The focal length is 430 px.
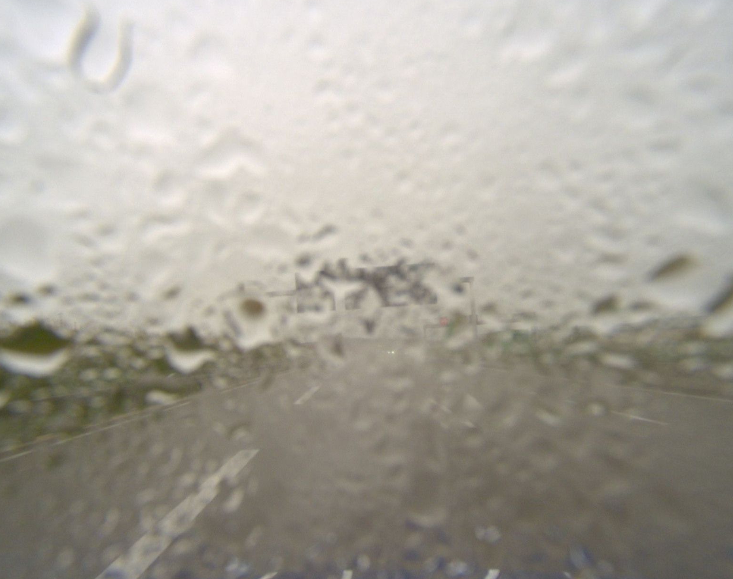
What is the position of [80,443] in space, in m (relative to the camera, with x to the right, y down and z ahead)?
(-5.59, 2.98, 7.82)

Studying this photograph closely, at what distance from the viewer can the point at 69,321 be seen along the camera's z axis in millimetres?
20656

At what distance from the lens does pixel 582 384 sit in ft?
57.8

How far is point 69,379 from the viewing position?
15501mm

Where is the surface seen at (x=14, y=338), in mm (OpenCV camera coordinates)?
(-13894, 1914, 16320)

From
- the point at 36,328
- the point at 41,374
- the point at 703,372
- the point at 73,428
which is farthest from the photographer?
the point at 36,328

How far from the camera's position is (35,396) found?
515 inches

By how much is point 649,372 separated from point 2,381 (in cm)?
2190

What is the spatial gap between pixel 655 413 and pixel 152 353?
24877mm

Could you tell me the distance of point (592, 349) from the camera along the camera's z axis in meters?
21.2

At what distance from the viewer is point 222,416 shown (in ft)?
36.3

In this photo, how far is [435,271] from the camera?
43978 mm

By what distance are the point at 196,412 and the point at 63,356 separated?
925 cm

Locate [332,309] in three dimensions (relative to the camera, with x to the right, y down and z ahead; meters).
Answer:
(-3.50, 2.07, 43.29)

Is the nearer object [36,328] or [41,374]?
[41,374]

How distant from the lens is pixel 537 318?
77.6m

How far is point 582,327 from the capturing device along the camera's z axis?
7472 centimetres

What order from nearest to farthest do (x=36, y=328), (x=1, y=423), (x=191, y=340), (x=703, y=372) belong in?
(x=1, y=423), (x=703, y=372), (x=36, y=328), (x=191, y=340)

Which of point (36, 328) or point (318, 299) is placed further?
point (318, 299)

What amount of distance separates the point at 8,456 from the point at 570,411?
11.7 metres

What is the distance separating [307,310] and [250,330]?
6.15m

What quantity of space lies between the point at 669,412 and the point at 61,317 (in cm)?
2425
